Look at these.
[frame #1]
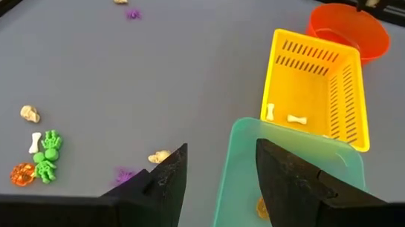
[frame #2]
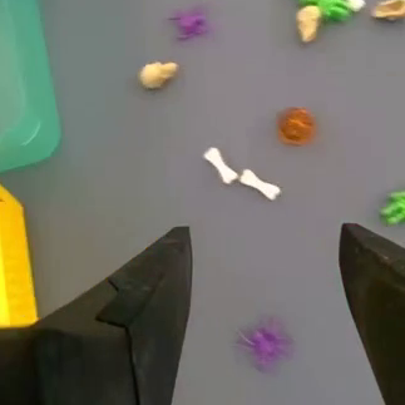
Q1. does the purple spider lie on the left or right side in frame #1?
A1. left

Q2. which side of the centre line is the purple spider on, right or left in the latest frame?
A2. right

